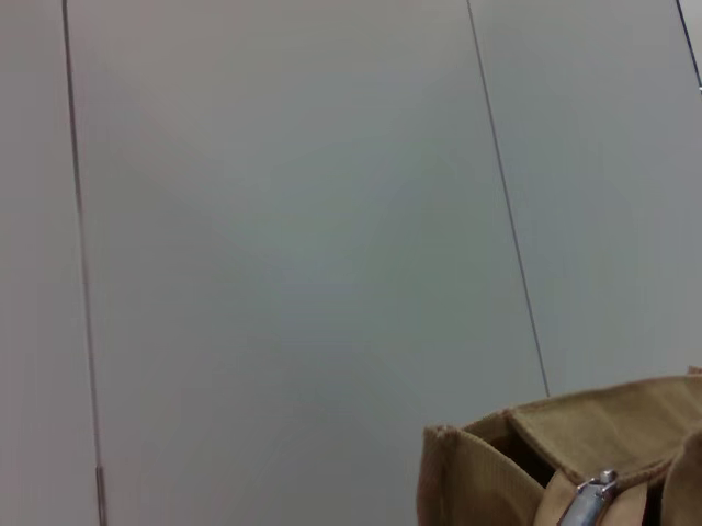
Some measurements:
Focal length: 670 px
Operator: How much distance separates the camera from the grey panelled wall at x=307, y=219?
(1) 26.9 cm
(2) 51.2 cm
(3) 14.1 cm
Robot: (2)
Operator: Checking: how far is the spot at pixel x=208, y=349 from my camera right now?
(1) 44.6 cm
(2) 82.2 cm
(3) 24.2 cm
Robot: (1)
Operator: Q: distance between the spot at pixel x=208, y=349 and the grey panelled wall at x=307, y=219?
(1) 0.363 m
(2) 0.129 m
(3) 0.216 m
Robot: (2)
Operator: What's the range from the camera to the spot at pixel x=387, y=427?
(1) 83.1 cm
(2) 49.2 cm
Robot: (2)
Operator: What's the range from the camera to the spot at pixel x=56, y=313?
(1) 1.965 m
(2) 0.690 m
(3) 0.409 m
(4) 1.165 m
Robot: (3)
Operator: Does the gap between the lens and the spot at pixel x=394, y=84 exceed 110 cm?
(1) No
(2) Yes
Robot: (1)
